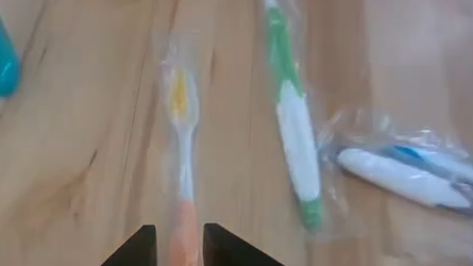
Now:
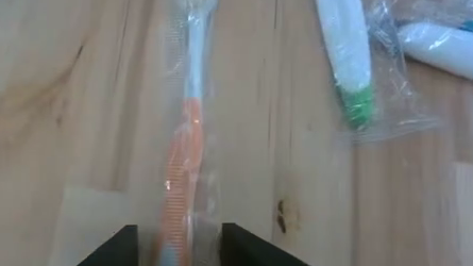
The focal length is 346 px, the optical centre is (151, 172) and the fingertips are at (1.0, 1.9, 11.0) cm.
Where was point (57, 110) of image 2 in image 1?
[75, 206]
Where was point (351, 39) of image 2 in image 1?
[305, 158]
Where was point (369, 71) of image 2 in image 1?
[318, 185]
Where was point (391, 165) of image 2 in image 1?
[335, 261]
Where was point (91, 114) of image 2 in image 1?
[104, 211]
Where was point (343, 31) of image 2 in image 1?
[299, 152]
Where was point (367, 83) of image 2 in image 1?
[317, 195]
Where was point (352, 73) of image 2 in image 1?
[306, 186]
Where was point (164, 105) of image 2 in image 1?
[164, 205]
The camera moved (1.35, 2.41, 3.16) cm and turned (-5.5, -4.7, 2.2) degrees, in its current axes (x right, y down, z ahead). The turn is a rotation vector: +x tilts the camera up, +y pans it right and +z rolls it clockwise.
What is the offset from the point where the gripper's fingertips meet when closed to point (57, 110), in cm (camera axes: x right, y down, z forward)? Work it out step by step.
Same point in image 1: (75, 206)
Lens distortion: small
With the camera's turn undone = (75, 206) rotated by (5.5, 4.7, -2.2) degrees = (105, 175)
Shift in y = 175 - 110 = 65 px
Pixels from centre = 175 - 172 = 3 px
Depth = (focal length * move down - pixels from centre * move ahead) / shift = (346 * 2.41 - 3 * 3.16) / 65 = (833.86 - 9.48) / 65 = 824.38 / 65 = 12.7 cm
Right of the camera = (x - centre x) * depth / focal length = (57 - 151) * 12.7 / 346 = -3.5 cm
Down from the camera = (y - centre y) * depth / focal length = (110 - 172) * 12.7 / 346 = -2.3 cm
From the fingertips = (right, down, depth) - fingertips = (-3.5, -2.3, 12.7) - (1.0, 1.9, 11.0) = (-4.5, -4.2, 1.7) cm
Between the fingers? no
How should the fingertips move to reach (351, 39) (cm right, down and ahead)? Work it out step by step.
Same point in image 1: (305, 158)
Lens distortion: small
With the camera's turn undone = (305, 158) rotated by (5.5, 4.7, -2.2) degrees = (341, 116)
Shift in y = 116 - 39 = 77 px
Pixels from centre = 116 - 172 = -56 px
Depth = (focal length * move down - pixels from centre * move ahead) / shift = (346 * 2.41 - (-56) * 3.16) / 77 = (833.86 - (-176.96)) / 77 = 1010.82 / 77 = 13.1 cm
Right of the camera = (x - centre x) * depth / focal length = (351 - 151) * 13.1 / 346 = 7.6 cm
Down from the camera = (y - centre y) * depth / focal length = (39 - 172) * 13.1 / 346 = -5.0 cm
From the fingertips = (right, down, depth) - fingertips = (7.6, -5.0, 13.1) - (1.0, 1.9, 11.0) = (6.6, -6.9, 2.1) cm
Between the fingers? no
